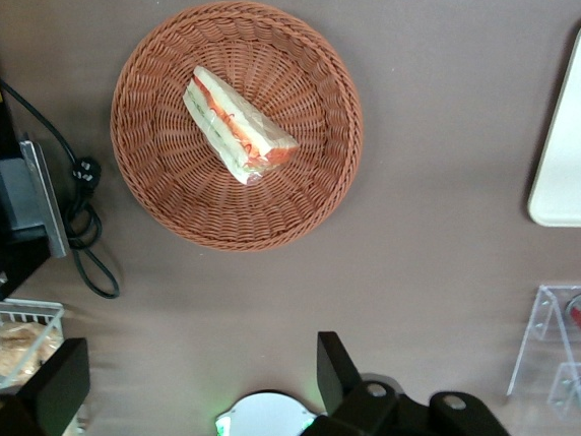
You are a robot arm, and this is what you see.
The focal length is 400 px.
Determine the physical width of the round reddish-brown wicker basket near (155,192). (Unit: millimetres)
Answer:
about 293 mm
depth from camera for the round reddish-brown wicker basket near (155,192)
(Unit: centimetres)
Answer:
about 49.5 cm
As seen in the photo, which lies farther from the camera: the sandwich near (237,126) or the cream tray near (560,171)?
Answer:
the cream tray
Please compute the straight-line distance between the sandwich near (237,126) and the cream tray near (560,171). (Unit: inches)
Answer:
about 16.6 in
